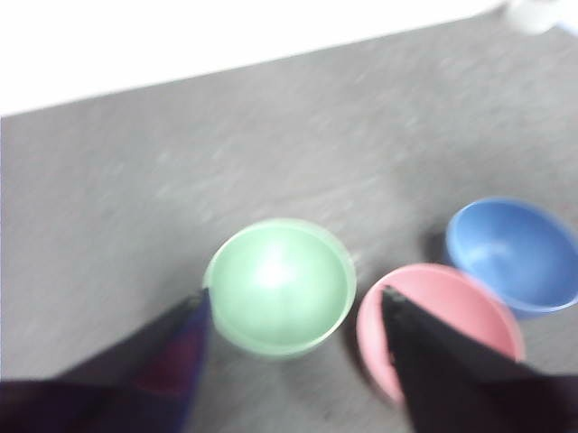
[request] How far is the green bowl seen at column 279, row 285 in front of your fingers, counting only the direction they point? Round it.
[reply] about 0.32 metres
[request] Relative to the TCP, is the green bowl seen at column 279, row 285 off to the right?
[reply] no
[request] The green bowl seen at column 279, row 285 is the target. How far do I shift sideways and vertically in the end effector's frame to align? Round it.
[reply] left: 0.02 metres, then down: 0.18 metres
